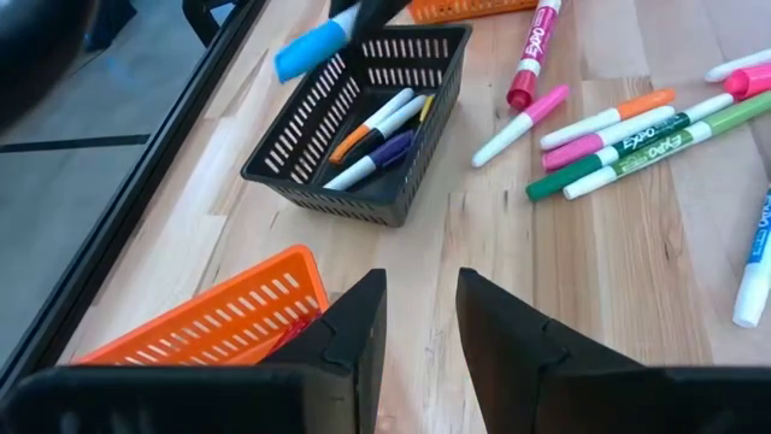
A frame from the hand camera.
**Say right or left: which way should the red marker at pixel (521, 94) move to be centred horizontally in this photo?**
Left.

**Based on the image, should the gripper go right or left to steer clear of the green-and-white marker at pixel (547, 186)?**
Left.

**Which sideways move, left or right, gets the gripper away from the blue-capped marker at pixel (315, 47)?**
Right.

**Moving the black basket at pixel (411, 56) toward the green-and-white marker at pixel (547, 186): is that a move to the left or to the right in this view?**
Right.

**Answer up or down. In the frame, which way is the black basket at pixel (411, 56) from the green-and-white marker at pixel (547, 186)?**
Up.

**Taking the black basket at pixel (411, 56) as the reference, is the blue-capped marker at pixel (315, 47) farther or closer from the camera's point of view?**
Closer.

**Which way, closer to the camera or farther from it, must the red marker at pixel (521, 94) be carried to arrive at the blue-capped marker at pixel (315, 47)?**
Closer.

